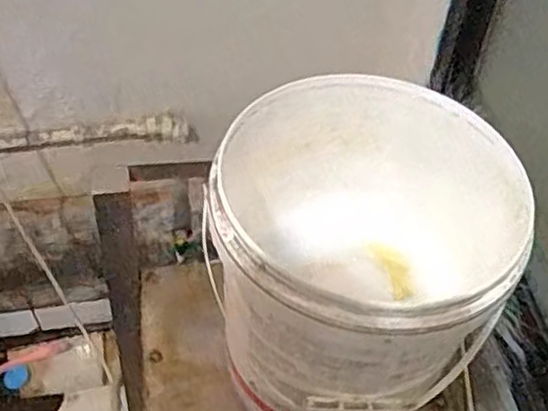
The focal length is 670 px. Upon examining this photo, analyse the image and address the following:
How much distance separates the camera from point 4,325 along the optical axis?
1.56 metres

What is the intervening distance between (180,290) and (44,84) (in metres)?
0.48

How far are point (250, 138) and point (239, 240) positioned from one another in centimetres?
19.7

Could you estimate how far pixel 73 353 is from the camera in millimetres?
1587

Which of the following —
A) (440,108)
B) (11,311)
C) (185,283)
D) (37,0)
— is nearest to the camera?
(440,108)

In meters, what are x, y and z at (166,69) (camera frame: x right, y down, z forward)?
(-0.201, -0.256, 1.278)

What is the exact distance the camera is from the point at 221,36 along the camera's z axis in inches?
48.43

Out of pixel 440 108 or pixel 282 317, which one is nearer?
pixel 282 317

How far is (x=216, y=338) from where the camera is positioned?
85.6 cm

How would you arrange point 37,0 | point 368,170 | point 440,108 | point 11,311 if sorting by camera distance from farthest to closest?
1. point 11,311
2. point 37,0
3. point 368,170
4. point 440,108

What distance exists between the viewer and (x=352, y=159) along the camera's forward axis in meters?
0.79

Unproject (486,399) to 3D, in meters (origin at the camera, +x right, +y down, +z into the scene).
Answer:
(0.274, 0.250, 0.856)

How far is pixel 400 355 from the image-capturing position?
1.973ft

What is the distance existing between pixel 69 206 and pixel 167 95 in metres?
0.29

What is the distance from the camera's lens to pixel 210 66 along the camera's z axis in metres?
1.27

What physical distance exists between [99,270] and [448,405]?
85.9 centimetres

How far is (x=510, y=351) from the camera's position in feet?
2.67

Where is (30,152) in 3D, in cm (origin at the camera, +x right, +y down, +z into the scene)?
(-43.2, -9.4, 122.9)

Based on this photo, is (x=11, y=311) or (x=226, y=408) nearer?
(x=226, y=408)

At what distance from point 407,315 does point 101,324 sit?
1219mm

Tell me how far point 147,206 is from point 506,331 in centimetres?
76.2

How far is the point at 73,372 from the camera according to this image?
1.56m
